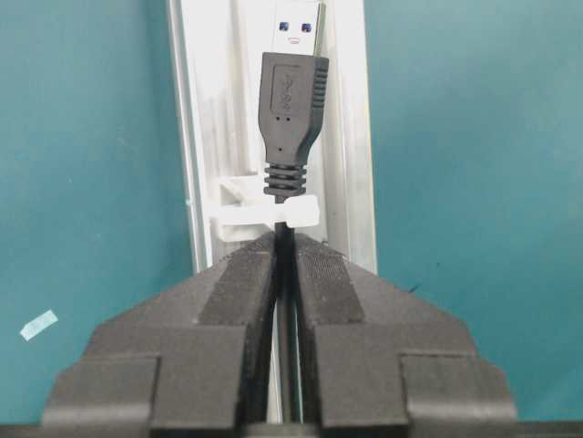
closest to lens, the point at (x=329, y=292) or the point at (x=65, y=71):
point at (x=329, y=292)
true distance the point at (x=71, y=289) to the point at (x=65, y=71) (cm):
7
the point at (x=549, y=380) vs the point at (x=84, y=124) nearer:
point at (x=84, y=124)
